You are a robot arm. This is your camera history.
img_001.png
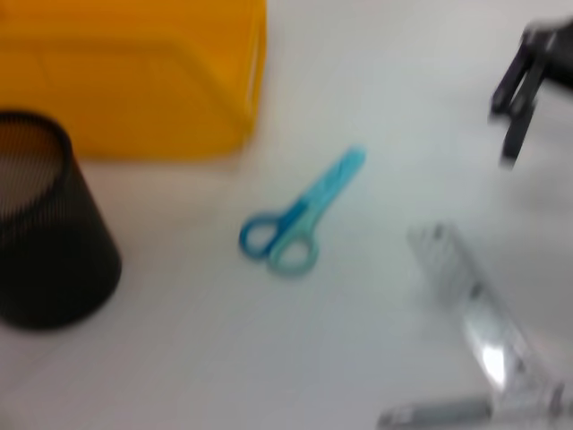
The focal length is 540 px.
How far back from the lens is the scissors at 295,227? Roughly 0.355 metres
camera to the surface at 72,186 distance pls Roughly 0.261 metres
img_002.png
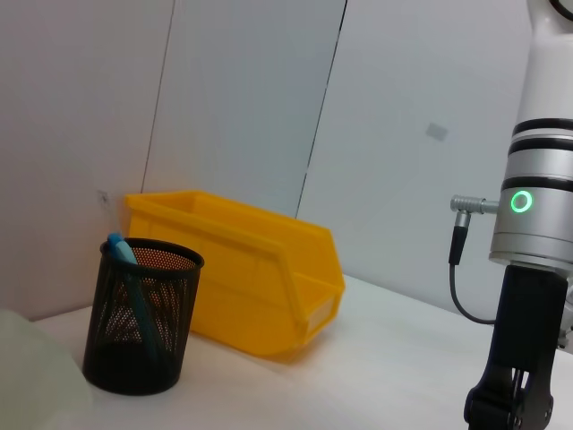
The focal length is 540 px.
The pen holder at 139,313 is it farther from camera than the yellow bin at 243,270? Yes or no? No
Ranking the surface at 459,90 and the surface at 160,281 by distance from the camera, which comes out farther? The surface at 459,90
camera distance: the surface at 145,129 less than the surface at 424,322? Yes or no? Yes
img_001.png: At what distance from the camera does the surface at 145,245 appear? Roughly 0.352 metres
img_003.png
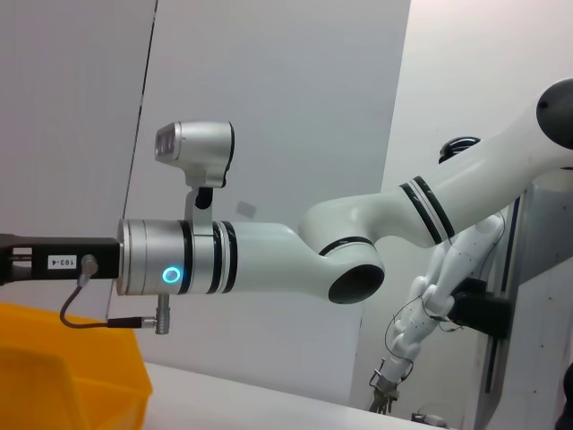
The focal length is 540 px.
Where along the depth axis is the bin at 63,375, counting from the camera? Roughly 0.429 metres
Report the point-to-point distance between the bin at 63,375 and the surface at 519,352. Roughly 1.831 metres
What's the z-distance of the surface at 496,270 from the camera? Roughly 2.016 metres
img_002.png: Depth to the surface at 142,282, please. Roughly 0.405 metres
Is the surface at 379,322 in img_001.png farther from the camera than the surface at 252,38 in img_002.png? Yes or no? No
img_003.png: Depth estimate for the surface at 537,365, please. Roughly 1.915 metres
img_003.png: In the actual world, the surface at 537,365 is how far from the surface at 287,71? Roughly 1.569 metres
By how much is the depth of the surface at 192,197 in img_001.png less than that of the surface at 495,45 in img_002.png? 0.431 metres
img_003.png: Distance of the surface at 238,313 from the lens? Roughly 0.850 metres
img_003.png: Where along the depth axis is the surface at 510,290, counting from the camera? Roughly 1.976 metres
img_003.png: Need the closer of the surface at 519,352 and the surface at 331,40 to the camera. The surface at 331,40
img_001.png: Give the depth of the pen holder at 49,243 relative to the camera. Roughly 0.263 metres
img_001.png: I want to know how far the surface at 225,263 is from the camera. Roughly 0.343 metres
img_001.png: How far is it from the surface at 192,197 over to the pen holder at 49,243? Roughly 0.127 metres
